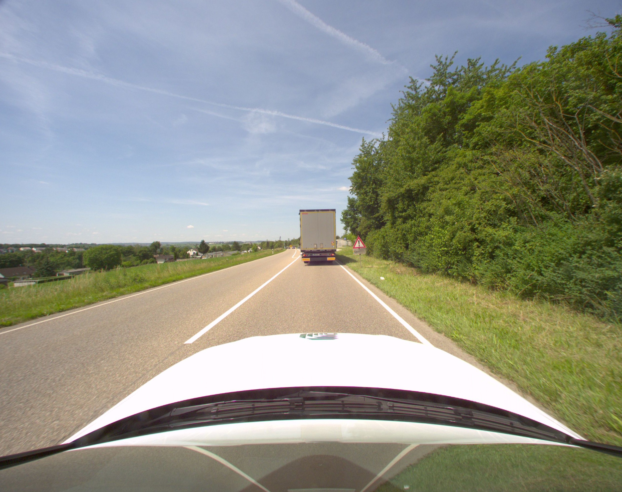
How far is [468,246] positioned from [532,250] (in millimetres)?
2263

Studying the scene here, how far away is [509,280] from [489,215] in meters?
2.20

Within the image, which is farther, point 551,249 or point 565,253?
point 551,249

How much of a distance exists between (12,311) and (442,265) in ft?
46.5

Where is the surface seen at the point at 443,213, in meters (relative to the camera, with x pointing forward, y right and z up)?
(8.66, 4.77, 1.15)

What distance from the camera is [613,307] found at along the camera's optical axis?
12.9 feet

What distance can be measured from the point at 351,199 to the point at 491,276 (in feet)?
132

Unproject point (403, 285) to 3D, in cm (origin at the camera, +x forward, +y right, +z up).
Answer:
(767, 290, -132)

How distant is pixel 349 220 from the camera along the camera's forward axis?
43.7 m

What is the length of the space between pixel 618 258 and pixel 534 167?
13.9ft

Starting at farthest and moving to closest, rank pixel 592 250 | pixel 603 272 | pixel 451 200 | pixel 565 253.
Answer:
pixel 451 200
pixel 565 253
pixel 592 250
pixel 603 272

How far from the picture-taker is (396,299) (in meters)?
6.12

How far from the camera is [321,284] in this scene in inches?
338

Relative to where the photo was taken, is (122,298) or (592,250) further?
(122,298)

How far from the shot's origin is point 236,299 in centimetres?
662

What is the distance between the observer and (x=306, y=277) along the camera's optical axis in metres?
10.5

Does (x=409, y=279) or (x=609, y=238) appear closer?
(x=609, y=238)

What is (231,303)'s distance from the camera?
6.21m

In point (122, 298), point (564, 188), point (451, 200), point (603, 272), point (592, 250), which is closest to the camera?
point (603, 272)

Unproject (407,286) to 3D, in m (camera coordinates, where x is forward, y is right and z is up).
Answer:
(7.62, 3.00, -1.35)

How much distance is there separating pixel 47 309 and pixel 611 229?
13.0m

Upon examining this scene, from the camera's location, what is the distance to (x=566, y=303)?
473 centimetres

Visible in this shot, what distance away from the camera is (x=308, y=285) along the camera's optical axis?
8562 mm
